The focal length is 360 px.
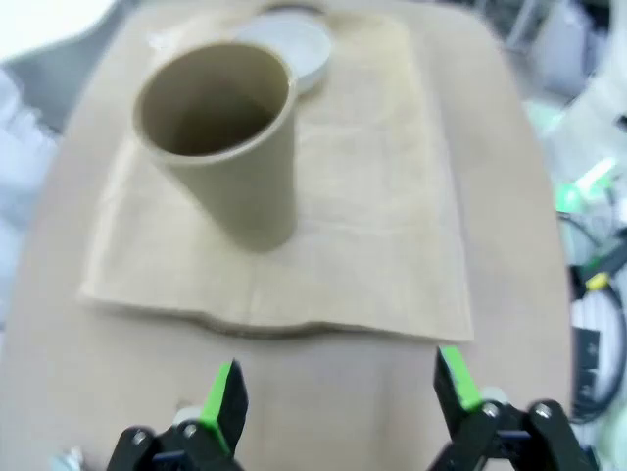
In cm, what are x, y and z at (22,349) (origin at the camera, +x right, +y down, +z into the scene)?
(-30.8, 11.4, 27.3)

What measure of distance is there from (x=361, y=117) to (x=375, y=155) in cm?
5.2

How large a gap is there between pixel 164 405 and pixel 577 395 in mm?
516

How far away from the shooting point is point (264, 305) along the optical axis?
0.288 m

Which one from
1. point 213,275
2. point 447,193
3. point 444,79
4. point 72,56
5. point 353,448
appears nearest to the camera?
point 353,448

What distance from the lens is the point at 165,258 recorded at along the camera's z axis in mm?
303

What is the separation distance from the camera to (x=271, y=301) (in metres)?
0.289

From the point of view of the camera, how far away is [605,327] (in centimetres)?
41.4

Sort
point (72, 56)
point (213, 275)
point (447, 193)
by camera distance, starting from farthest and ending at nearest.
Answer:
point (72, 56) > point (447, 193) > point (213, 275)

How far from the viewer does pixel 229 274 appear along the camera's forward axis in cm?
29.8

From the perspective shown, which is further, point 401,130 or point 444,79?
point 444,79

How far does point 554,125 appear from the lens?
0.505 meters

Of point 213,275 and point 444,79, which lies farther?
point 444,79

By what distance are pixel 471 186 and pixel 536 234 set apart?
0.085 metres

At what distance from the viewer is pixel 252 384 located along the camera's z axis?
0.271m

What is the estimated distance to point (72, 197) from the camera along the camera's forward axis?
33.6cm

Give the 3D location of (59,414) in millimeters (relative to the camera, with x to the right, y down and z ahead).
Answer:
(-246, 167, 252)

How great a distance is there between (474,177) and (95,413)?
43.8 centimetres

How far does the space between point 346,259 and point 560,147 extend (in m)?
0.462

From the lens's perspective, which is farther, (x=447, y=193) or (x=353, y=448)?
(x=447, y=193)

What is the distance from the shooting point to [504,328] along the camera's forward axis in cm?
28.3

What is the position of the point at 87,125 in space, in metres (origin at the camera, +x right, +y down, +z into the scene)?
(-0.290, -0.150, 0.377)

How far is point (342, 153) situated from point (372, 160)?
0.031m
